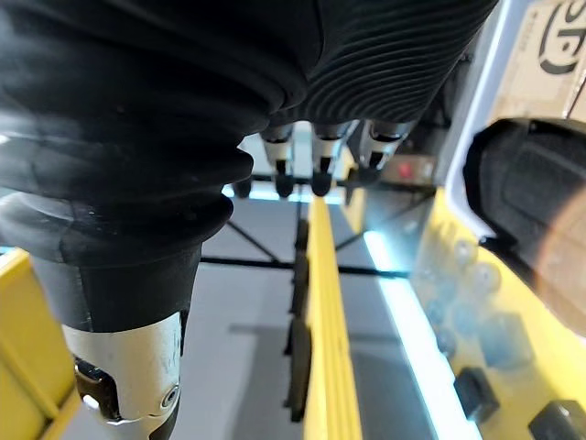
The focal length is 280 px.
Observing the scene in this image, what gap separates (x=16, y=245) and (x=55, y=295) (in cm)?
1.3

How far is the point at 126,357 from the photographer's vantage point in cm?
7.2

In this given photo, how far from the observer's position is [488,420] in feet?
2.195

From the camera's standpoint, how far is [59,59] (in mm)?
37

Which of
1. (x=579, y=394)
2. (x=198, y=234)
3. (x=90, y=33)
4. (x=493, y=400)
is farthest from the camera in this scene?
(x=493, y=400)

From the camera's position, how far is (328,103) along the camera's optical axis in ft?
0.297

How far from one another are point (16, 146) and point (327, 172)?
16.1 cm

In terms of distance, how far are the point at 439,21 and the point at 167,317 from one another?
98mm

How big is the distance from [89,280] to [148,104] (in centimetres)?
3.8

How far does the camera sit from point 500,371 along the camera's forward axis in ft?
2.119

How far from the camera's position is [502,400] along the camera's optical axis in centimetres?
63.2

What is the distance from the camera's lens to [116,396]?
0.252 ft

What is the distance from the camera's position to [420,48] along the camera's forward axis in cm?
7.1

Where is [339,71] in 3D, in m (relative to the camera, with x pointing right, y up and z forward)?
(0.015, 0.045, 0.077)

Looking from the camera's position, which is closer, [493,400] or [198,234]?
[198,234]

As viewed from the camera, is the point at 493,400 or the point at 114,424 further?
the point at 493,400

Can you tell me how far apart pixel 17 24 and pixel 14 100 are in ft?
0.035

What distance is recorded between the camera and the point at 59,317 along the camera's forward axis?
6.4 cm

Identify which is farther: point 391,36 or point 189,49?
point 391,36

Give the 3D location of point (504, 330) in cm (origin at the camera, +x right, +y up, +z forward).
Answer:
(50.7, -22.8, 64.5)

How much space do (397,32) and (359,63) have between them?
0.038 feet

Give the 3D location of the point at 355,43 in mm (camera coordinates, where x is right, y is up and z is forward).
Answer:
(17, 46, 67)

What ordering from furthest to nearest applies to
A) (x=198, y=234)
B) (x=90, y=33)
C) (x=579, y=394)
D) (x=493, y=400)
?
(x=493, y=400), (x=579, y=394), (x=198, y=234), (x=90, y=33)
